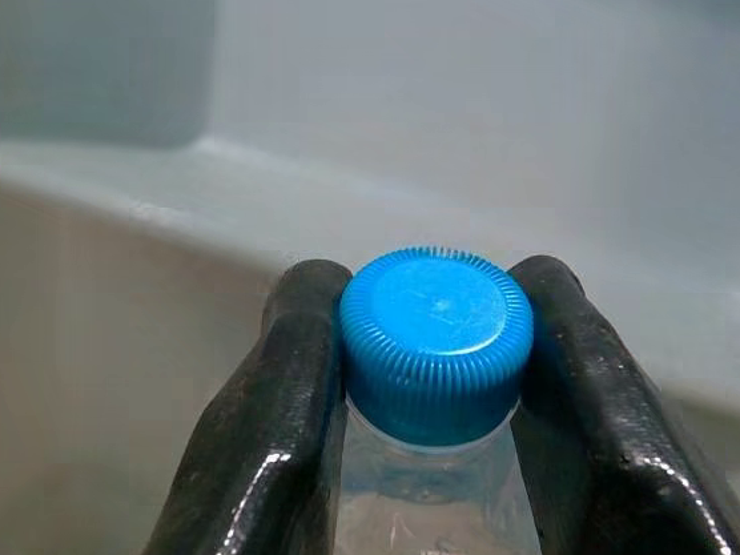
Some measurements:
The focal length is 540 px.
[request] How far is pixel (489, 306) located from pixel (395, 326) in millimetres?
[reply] The distance is about 15mm.
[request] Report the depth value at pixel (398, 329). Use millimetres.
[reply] Roughly 76mm from the viewpoint.
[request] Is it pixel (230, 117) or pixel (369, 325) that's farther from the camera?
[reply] The farther one is pixel (230, 117).
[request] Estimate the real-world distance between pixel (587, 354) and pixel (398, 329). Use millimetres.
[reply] Roughly 25mm in a straight line.
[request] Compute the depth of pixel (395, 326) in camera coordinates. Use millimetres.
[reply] Estimated at 76mm.
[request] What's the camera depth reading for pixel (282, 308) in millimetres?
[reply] I'd estimate 79mm.
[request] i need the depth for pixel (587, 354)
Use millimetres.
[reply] Approximately 68mm.
